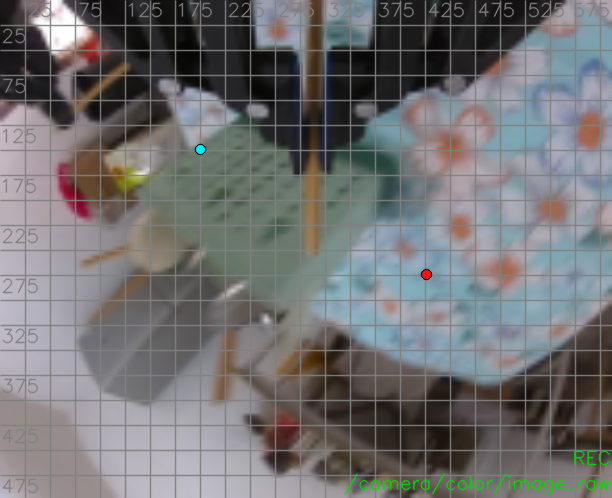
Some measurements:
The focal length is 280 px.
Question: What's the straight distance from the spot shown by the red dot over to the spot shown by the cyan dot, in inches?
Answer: 9.4 in

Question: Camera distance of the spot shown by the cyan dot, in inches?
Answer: 9.5 in

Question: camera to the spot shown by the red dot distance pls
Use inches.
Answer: 9.4 in

